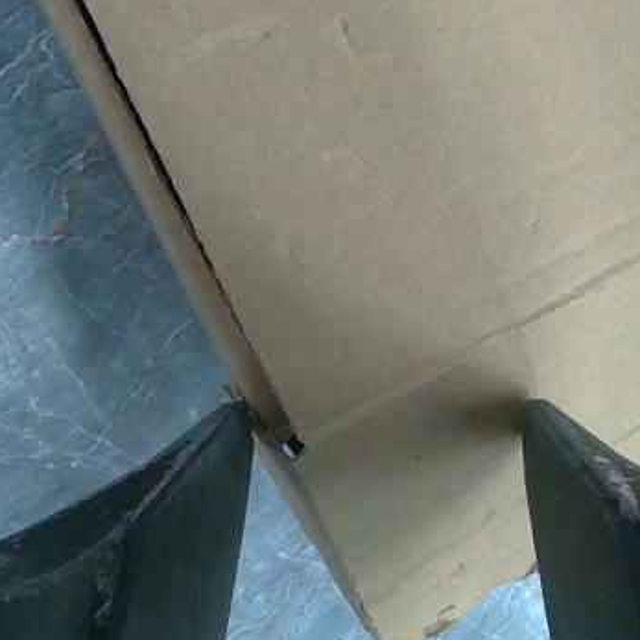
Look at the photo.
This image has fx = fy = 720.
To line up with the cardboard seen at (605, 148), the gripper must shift right.
